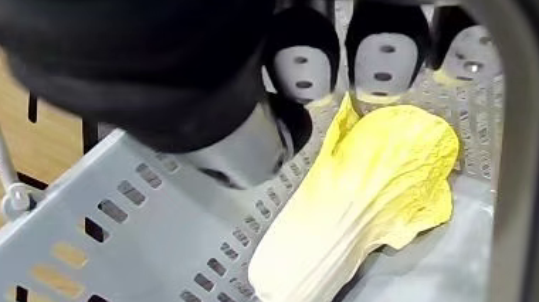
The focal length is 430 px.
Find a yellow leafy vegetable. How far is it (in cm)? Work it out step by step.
Location: (375, 190)
Opposite edges: (302, 184), (405, 245)
Apparent size = √((405 - 302)² + (245 - 184)²) = 120 px
True size ≈ 8.7 cm
Depth = focal length × true size / apparent size = 430 × 8.7 / 120 = 31.2 cm
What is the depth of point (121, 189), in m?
0.24
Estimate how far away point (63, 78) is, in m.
0.07
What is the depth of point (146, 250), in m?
0.26
